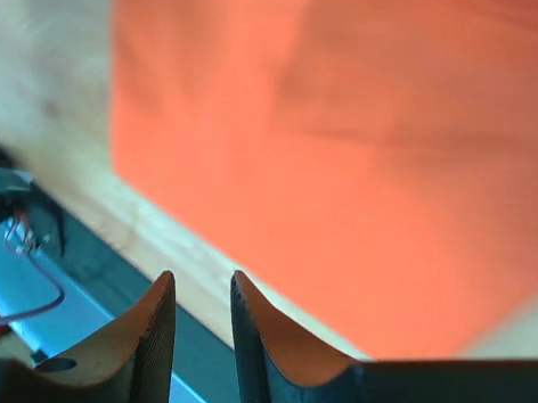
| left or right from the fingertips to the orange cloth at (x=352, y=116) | Right. |
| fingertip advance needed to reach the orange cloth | 73 millimetres. |
